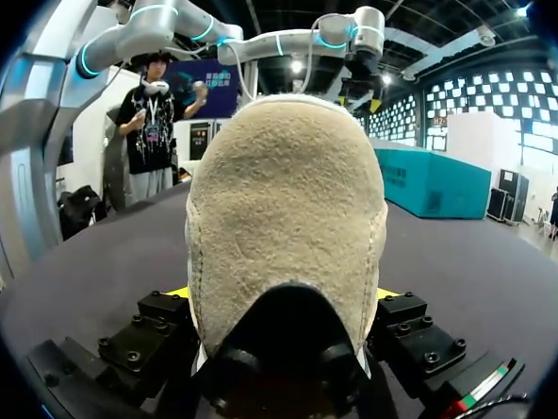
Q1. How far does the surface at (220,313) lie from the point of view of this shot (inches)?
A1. roughly 2.1 in

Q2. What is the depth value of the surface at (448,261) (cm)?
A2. roughly 17.8 cm

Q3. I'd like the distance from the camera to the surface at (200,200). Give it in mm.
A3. roughly 60 mm

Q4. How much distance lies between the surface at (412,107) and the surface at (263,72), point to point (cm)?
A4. roughly 484.4 cm

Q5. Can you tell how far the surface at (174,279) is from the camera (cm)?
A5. roughly 15.4 cm

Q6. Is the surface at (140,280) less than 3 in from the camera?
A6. no

